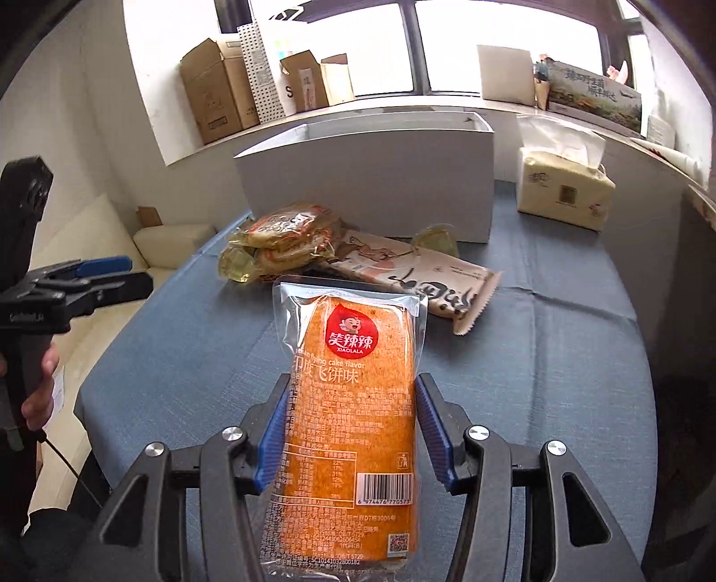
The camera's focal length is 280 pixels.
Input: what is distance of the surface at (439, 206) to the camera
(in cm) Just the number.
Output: 25.1
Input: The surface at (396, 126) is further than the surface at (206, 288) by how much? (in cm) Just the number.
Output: 6.8
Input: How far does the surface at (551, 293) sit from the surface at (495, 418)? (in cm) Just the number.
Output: 13.4
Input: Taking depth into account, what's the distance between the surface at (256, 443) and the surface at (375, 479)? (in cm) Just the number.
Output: 4.7
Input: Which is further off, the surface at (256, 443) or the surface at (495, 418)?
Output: surface at (495, 418)
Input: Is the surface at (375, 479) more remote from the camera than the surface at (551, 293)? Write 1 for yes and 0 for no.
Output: 0
